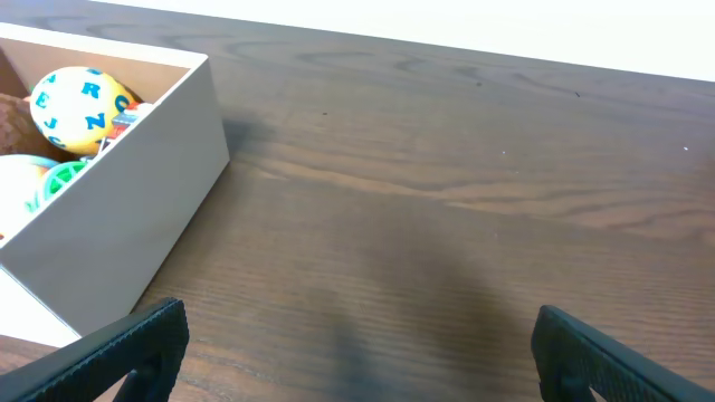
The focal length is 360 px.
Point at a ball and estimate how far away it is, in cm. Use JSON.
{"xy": [69, 95], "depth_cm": 25.1}
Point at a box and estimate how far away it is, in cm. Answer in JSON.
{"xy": [123, 190], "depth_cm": 20.3}
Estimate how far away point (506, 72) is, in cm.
51.5
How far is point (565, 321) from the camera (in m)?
0.082
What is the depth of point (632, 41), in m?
0.525
